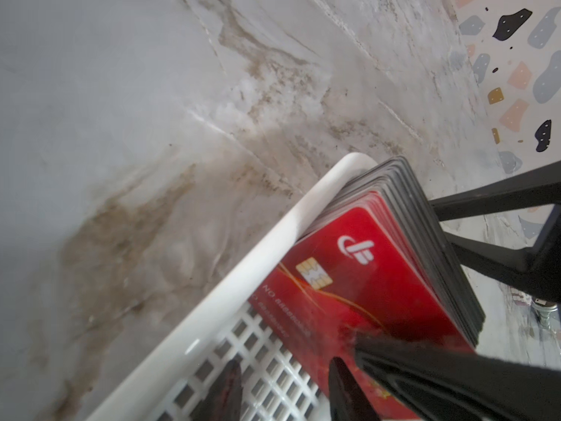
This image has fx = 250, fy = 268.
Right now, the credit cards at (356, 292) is 42 mm from the gripper tips.
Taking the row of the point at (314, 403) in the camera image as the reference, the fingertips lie above it.
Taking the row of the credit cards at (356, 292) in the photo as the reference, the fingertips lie below it.
